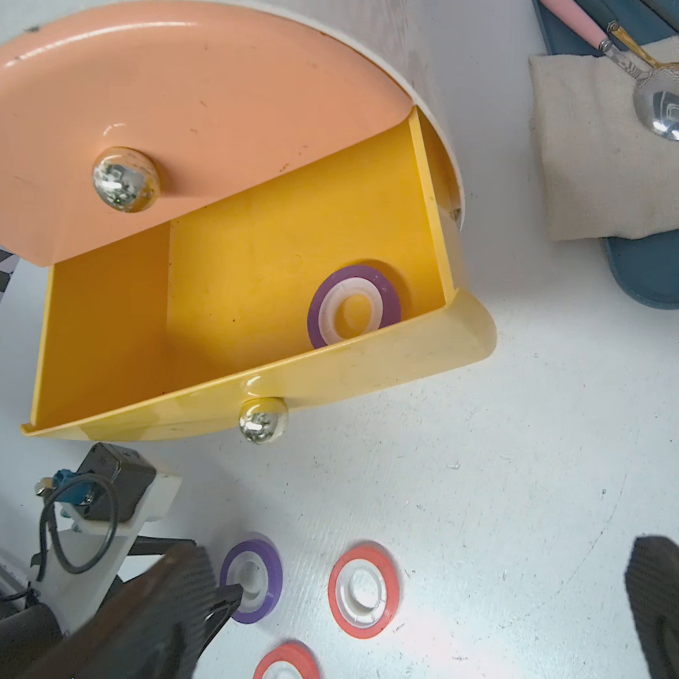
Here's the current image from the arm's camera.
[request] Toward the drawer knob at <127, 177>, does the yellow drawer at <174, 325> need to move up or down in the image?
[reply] up
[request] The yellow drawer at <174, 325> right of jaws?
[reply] No
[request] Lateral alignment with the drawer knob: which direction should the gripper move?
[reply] left
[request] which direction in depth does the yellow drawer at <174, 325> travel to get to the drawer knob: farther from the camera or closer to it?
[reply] closer
